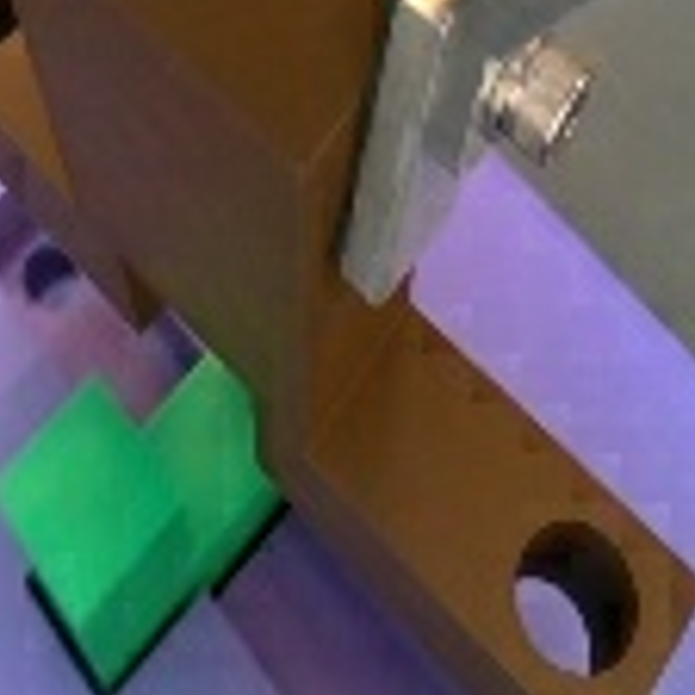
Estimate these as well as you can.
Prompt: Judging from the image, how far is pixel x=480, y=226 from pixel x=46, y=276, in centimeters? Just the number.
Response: 13.6

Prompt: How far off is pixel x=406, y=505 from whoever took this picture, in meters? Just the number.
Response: 0.198

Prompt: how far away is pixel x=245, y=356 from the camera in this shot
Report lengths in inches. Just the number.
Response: 7.6

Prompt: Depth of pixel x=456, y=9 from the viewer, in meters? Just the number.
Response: 0.119

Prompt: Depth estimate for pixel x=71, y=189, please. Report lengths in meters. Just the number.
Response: 0.211

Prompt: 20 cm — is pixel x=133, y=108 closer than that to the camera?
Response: Yes.

